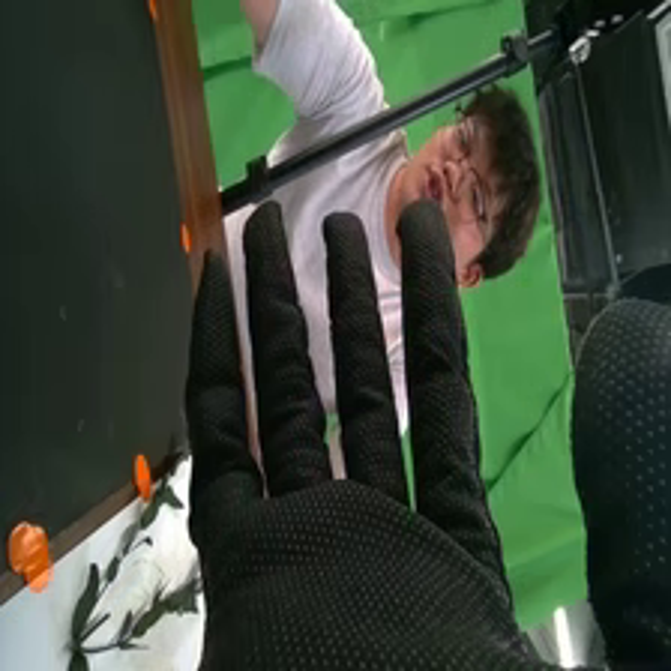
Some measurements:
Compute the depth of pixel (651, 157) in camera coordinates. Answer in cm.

Its depth is about 251.1 cm.

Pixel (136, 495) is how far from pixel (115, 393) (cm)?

They're about 4.2 cm apart.

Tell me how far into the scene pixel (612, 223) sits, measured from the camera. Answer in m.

2.793 m from the camera.

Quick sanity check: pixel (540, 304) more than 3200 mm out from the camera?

No

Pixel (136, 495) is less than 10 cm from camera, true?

No

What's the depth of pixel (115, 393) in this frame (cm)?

Around 22.7 cm.

